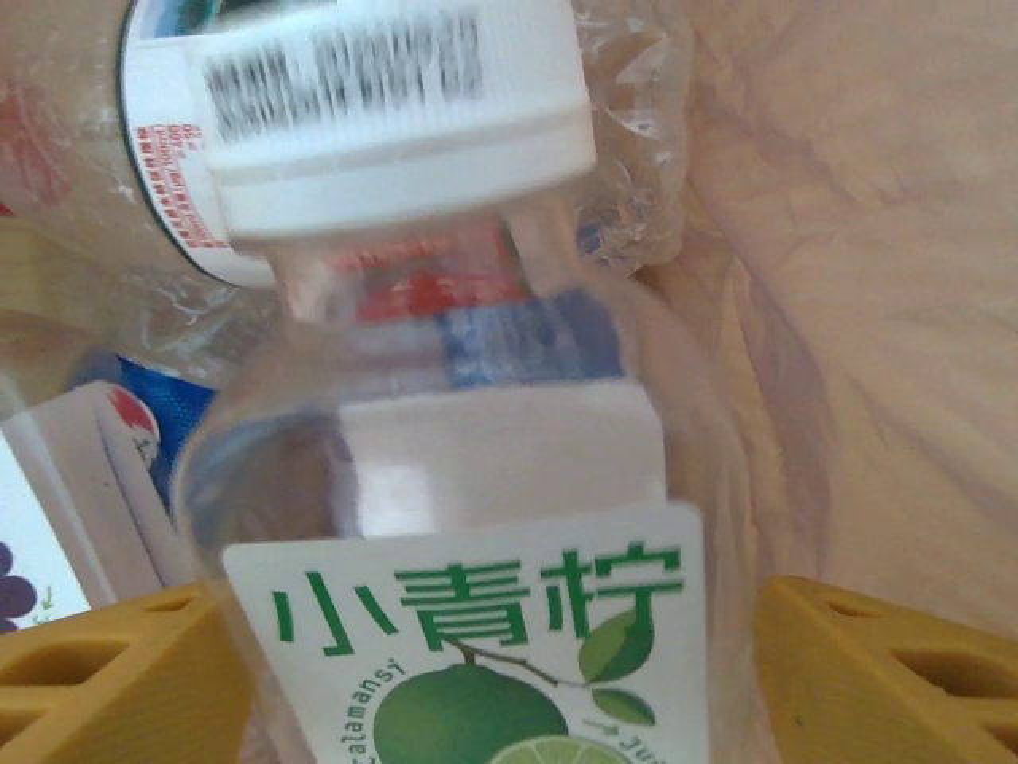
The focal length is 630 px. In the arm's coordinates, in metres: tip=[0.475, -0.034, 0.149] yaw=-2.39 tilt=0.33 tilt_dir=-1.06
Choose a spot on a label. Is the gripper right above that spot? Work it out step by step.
Label: at (546, 640)
Going straight down, the gripper lands at: (509, 604)
Offset right in the image ≈ 0.002 m
Offset up in the image ≈ 0.011 m, after correcting for the viewing angle (in raw pixels, the point is below the landing spot)
Image right, in the arm's axes = (cos(yaw), sin(yaw)) = (cos(-2.39), sin(-2.39)) = (-0.731, -0.683)
Image up, in the arm's axes = (-sin(yaw), cos(yaw)) = (0.683, -0.731)
Move = offset right × image right + offset up × image up = 0.002 × (-0.731, -0.683) + 0.011 × (0.683, -0.731) = (0.006, -0.009) m
Target = tip + move = (0.475, -0.034) + (0.006, -0.009) = (0.481, -0.043) m
Length of the move = √(0.006² + (-0.009)²) = 0.011 m
Lined up (within 0.02 m)? 0.011 < 0.02, so yes
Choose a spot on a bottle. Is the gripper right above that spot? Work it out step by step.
Bottle: at (462, 494)
Going straight down, the gripper lands at: (509, 604)
Offset right in the image ≈ -0.007 m
Offset up in the image ≈ 0.027 m
Image right, in the arm's axes = (cos(yaw), sin(yaw)) = (cos(-2.39), sin(-2.39)) = (-0.731, -0.683)
Image up, in the arm's axes = (-sin(yaw), cos(yaw)) = (0.683, -0.731)
Move = offset right × image right + offset up × image up = -0.007 × (-0.731, -0.683) + 0.027 × (0.683, -0.731) = (0.024, -0.015) m
Target = tip + move = (0.475, -0.034) + (0.024, -0.015) = (0.499, -0.049) m
Length of the move = √(0.024² + (-0.015)²) = 0.028 m
Lined up (within 0.02 m)? 0.028 ≥ 0.02, so no
